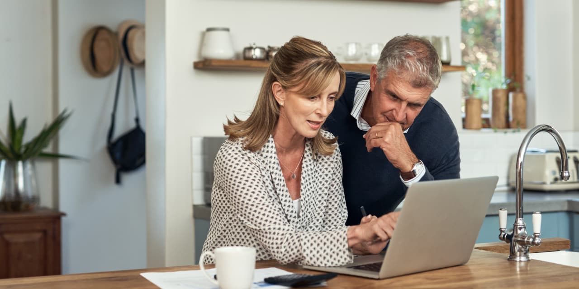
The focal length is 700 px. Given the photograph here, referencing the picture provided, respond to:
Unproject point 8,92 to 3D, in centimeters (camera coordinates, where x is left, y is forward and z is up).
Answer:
(181, 453, 34)

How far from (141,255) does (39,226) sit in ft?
2.74

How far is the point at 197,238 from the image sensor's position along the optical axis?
3.39 metres

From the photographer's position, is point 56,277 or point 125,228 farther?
point 125,228

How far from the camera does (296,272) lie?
161cm

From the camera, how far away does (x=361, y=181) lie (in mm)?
2287

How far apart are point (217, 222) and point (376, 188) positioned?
613 mm

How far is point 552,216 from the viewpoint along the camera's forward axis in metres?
3.48

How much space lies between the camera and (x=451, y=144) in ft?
7.63

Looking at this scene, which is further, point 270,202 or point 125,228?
point 125,228

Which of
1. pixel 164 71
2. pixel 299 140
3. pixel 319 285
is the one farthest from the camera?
pixel 164 71

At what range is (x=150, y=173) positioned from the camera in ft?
11.9

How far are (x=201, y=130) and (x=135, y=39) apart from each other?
1.42m

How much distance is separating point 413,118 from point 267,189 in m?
0.54

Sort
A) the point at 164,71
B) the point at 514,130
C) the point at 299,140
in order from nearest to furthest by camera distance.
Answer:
1. the point at 299,140
2. the point at 164,71
3. the point at 514,130

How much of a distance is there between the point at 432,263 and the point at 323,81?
524 mm

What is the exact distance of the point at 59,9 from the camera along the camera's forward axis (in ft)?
14.9

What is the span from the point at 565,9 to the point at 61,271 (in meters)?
3.58

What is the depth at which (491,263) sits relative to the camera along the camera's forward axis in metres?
1.73

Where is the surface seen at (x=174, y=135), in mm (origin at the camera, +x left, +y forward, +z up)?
(552, 3385, 45)

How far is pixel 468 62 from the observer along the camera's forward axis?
4.41 meters

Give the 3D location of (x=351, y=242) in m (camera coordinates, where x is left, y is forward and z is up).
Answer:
(-0.15, 1.64, -0.23)

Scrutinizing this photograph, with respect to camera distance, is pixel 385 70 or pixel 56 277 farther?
pixel 385 70
